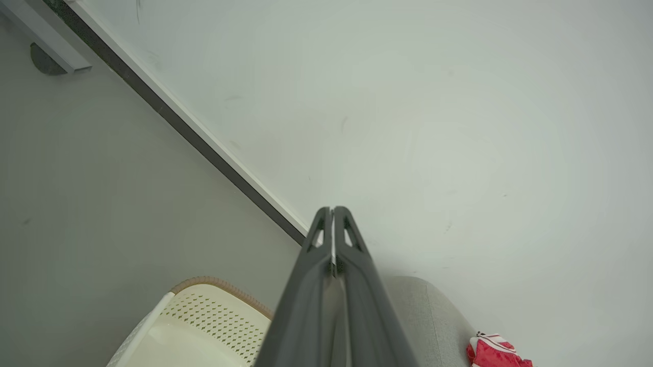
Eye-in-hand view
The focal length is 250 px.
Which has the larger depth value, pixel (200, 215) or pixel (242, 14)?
pixel (200, 215)

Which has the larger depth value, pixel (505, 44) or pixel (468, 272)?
pixel (468, 272)

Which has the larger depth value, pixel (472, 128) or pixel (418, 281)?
pixel (418, 281)

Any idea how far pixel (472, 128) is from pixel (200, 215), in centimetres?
68 cm

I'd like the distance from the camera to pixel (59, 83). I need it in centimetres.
48 cm

